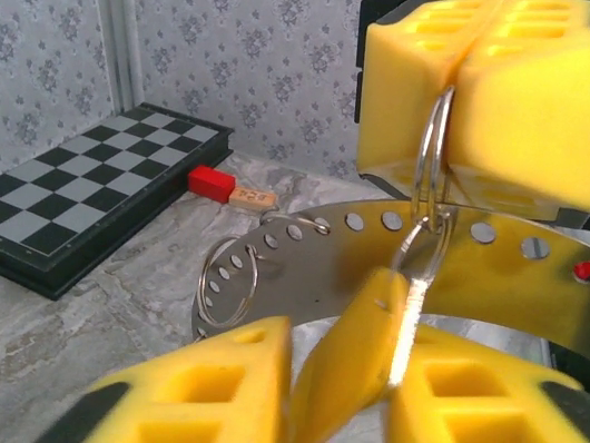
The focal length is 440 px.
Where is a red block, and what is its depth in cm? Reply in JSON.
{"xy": [207, 181], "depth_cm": 60.6}
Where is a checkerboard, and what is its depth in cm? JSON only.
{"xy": [45, 220], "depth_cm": 48.3}
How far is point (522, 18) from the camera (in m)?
0.094
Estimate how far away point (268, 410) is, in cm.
6.3
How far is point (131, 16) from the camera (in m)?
0.746
